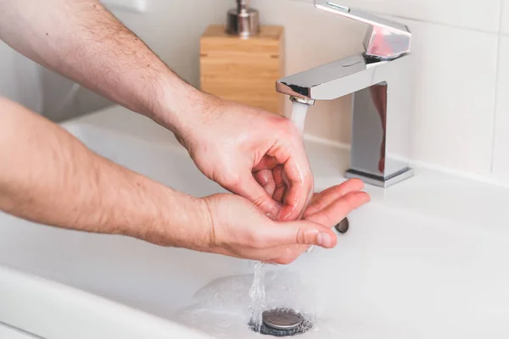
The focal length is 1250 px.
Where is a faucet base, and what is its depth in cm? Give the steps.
Pixel: (379, 178)
Edges: (344, 175), (411, 176)
Span in pixels = √((411 - 344)² + (176 - 175)²) = 67 px
Actual span ≈ 7.0 cm
Depth = focal length × actual span / span in pixels = 1250 × 7.0 / 67 = 130.6 cm
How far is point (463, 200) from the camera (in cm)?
126.6
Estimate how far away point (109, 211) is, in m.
1.054
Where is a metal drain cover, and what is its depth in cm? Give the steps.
Pixel: (283, 323)
Edges: (248, 324), (312, 322)
Span in pixels = √((312 - 248)² + (324 - 322)²) = 64 px
Actual span ≈ 6.4 cm
Depth = focal length × actual span / span in pixels = 1250 × 6.4 / 64 = 125.0 cm
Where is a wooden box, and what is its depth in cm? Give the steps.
Pixel: (243, 66)
Edges: (200, 46), (283, 96)
Span in pixels = √((283 - 200)² + (96 - 46)²) = 97 px
Actual span ≈ 10.7 cm
Depth = focal length × actual span / span in pixels = 1250 × 10.7 / 97 = 137.9 cm
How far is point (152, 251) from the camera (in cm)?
138.4
